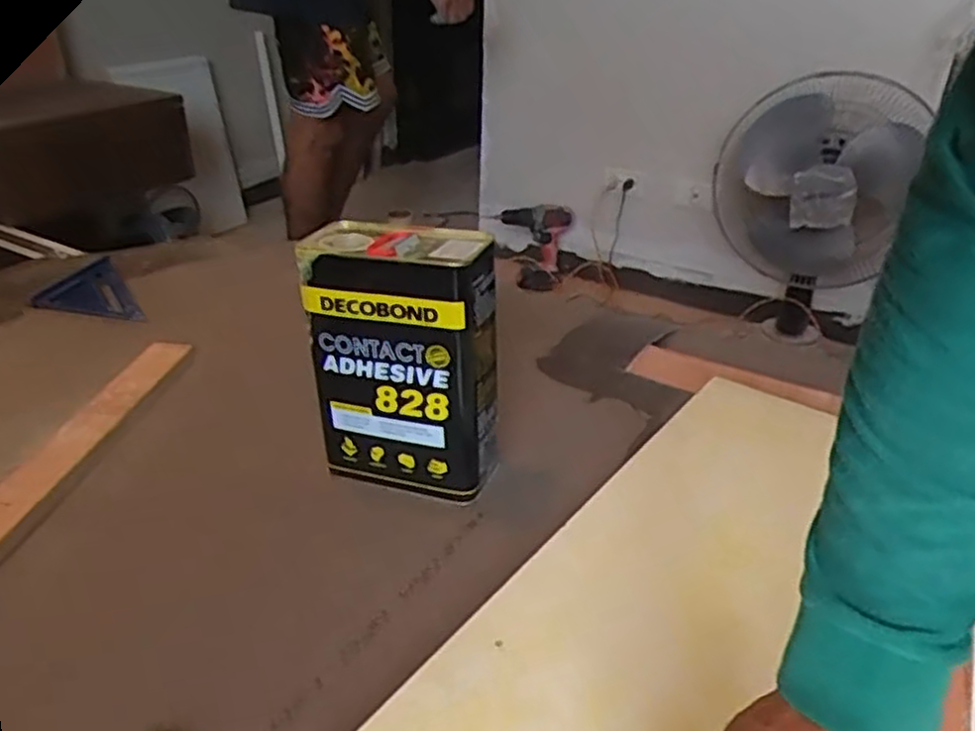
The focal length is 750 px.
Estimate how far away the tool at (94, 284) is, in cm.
117.5
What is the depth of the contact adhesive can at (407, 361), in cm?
72.1
